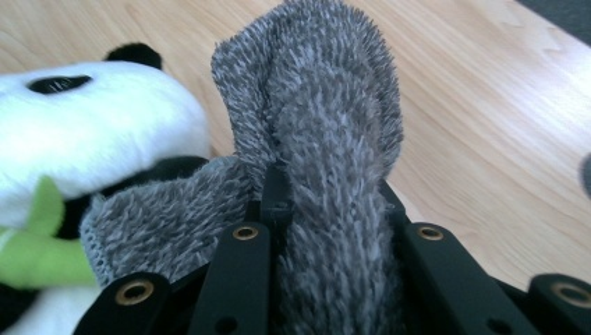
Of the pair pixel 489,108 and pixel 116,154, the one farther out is pixel 489,108.
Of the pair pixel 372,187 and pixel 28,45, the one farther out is pixel 28,45.
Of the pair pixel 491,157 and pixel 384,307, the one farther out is pixel 491,157.
